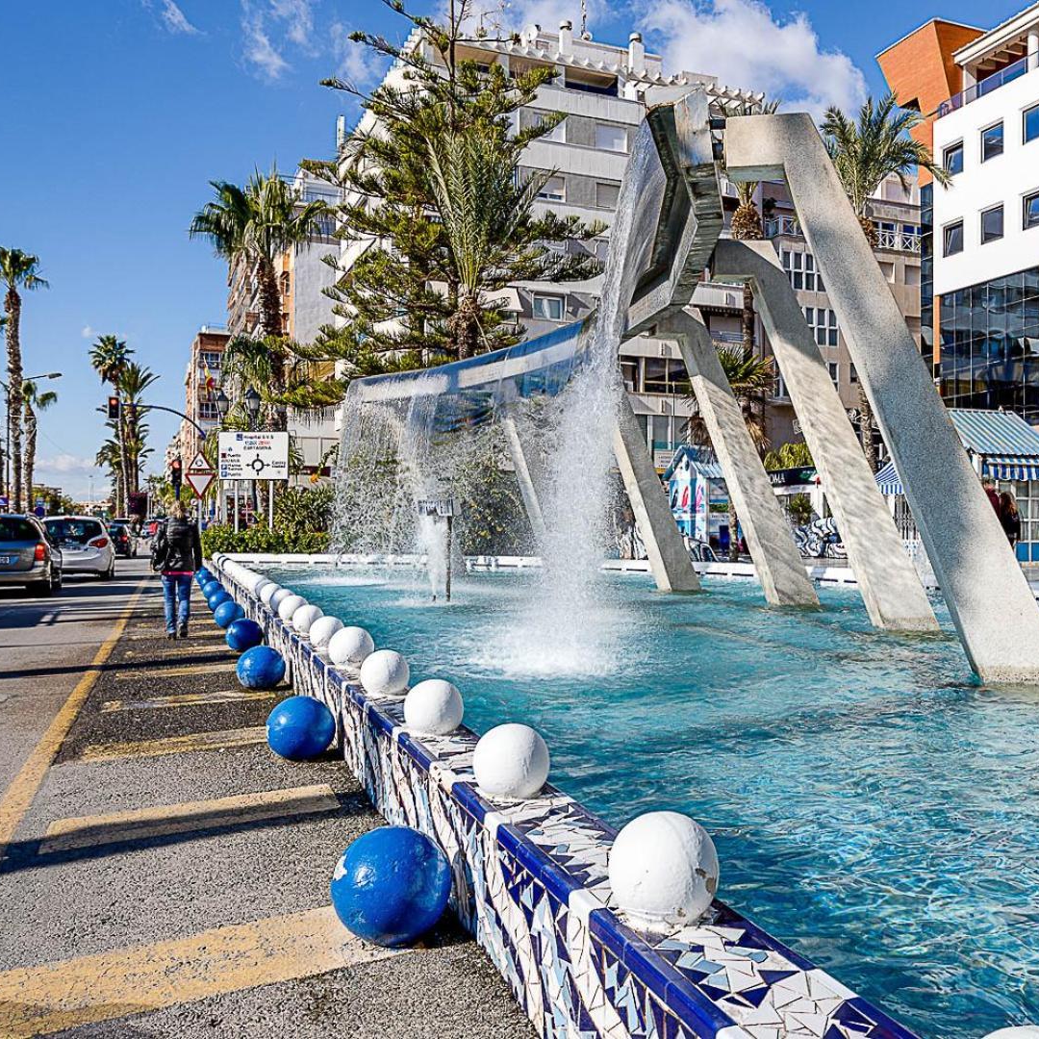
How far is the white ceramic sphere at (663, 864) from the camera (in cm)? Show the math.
Opposite edges: (663, 811), (663, 931)
True span: about 28.4 cm
Span in pixels = 931 - 811 = 120 px
Focal length: about 1040 px
Distance from the camera = focal length * true span / span in pixels = 1040 * 28.4 / 120 = 246.1 cm
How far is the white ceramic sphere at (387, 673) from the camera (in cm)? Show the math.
Opposite edges: (359, 673), (410, 673)
True span: about 25.3 cm
Span in pixels = 410 - 359 = 51 px
Distance from the camera = focal length * true span / span in pixels = 1040 * 25.3 / 51 = 515.9 cm
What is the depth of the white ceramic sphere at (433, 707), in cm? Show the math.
Opposite edges: (403, 707), (463, 707)
True span: about 24.7 cm
Span in pixels = 463 - 403 = 60 px
Distance from the camera = focal length * true span / span in pixels = 1040 * 24.7 / 60 = 428.1 cm
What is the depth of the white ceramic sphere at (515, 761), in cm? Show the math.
Opposite edges: (472, 761), (550, 761)
True span: about 25.5 cm
Span in pixels = 550 - 472 = 78 px
Distance from the camera = focal length * true span / span in pixels = 1040 * 25.5 / 78 = 340.0 cm
